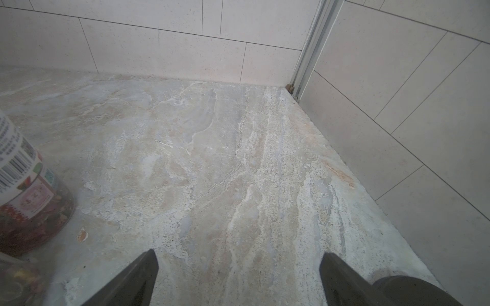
Input: What would it take, sideways and vertically, for the arm to point at the small labelled jar seen at (36, 198)?
A. right: 5.8 in, up: 0.4 in B. left: 5.8 in, up: 0.4 in
Output: B
Input: In the approach direction, what's the distance between the fingertips and the small labelled jar seen at (36, 198)?
A. 5.4 in B. 1.5 in C. 2.8 in D. 10.3 in
Output: B
